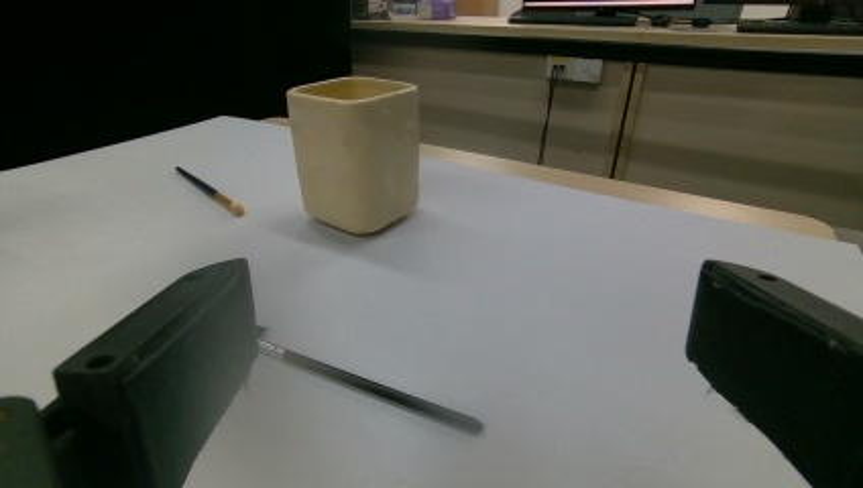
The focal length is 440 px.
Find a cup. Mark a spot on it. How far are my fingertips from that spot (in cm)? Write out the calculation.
Where the fingertips would meet: at (465, 268), depth ≈ 11.2 cm
Cup: at (351, 112), depth ≈ 30.7 cm
Ahead = object depth − fingertip depth = 30.7 − 11.2 = 19.5 cm
Right of the fingertips ≈ -6.4 cm
Down from the fingertips ≈ -9.7 cm
Total distance = √(ahead² + right² + down²) = √(19.5² + (-6.4)² + (-9.7)²) = 22.7 cm
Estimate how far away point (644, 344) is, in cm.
25.6
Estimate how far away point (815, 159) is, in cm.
123.1
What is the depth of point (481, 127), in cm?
164.4
